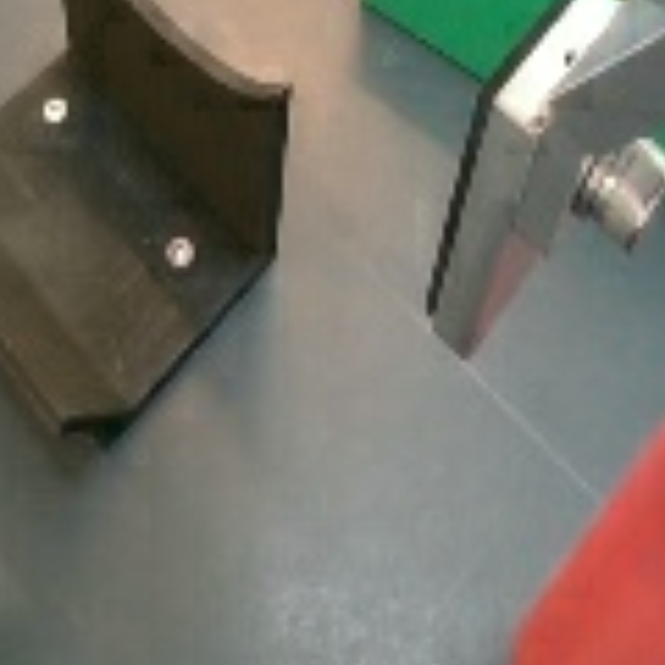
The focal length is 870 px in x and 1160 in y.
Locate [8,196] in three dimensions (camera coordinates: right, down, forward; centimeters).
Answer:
(-12.9, -4.0, 33.0)

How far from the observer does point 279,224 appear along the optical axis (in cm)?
35.0

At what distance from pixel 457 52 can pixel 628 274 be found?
0.336ft

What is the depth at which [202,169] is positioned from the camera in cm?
33.0

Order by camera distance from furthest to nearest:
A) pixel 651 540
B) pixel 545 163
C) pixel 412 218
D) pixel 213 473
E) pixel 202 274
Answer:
1. pixel 412 218
2. pixel 202 274
3. pixel 213 473
4. pixel 651 540
5. pixel 545 163

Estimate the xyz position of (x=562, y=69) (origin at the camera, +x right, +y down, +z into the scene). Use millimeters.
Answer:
(29, -25, 111)

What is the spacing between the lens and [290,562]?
0.296 meters

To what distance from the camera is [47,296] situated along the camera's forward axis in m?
0.314

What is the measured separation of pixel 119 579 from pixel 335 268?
0.123 m

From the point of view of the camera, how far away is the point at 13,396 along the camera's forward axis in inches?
12.01

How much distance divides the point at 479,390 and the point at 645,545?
0.435ft

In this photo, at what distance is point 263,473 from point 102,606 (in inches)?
2.53

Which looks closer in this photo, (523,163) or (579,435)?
(523,163)

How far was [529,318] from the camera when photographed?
34.7cm

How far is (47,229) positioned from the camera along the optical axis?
0.326 metres

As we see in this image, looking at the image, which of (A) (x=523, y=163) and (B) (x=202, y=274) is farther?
(B) (x=202, y=274)

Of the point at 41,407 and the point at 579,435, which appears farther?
the point at 579,435

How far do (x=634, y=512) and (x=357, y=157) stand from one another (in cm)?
19.0

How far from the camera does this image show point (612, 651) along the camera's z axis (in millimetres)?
219

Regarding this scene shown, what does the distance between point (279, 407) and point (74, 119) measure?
0.127 m

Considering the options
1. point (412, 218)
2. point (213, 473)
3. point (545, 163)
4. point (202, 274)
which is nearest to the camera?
point (545, 163)

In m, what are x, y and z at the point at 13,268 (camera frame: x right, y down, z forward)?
(-0.120, -0.018, 0.314)

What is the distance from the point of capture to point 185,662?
0.914 feet
